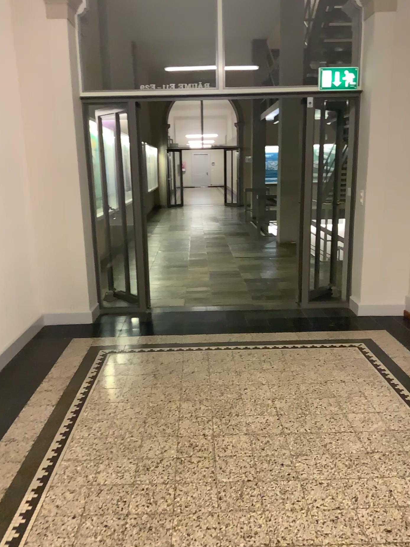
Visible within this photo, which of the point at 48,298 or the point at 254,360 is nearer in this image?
the point at 254,360

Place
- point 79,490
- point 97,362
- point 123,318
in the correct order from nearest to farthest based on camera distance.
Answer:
point 79,490 < point 97,362 < point 123,318

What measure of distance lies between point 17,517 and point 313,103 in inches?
162

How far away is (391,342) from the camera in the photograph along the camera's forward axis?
394 cm

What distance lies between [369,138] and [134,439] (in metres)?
3.34

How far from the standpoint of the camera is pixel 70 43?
403cm

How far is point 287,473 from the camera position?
2339 mm

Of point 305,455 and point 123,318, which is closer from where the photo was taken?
point 305,455

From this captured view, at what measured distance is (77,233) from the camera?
4422mm

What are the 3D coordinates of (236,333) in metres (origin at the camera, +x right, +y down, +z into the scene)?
(0.29, 0.55, 4.28)

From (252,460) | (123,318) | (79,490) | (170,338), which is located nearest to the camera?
(79,490)

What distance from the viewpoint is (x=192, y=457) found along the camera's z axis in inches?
97.3

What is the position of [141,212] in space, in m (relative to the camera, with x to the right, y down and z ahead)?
(-0.66, -0.64, 4.86)

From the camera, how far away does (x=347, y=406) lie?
2.95m

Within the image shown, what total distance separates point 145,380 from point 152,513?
133cm

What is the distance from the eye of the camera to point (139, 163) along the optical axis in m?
4.78

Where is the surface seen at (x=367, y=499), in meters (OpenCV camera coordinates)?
(0.73, 1.02, 2.15)

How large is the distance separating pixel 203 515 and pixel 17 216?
2881mm

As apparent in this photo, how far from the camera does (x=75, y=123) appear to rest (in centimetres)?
421

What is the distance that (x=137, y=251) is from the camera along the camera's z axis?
488 cm

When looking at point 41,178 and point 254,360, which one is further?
point 41,178

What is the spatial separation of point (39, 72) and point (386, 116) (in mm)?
3124

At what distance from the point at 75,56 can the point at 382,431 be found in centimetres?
377
